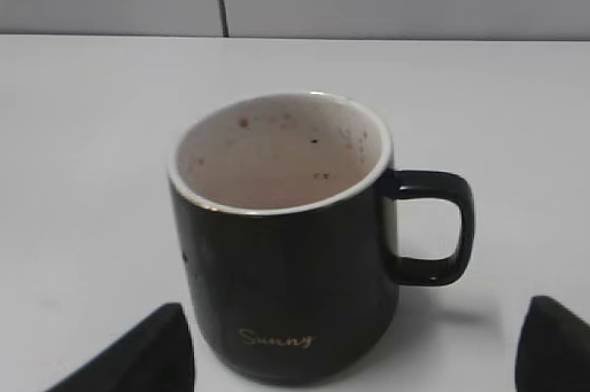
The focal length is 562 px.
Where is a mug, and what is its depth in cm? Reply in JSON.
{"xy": [283, 274], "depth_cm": 18.6}
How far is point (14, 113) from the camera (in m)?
0.381
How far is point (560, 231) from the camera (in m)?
0.295
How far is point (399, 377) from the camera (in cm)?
23.0
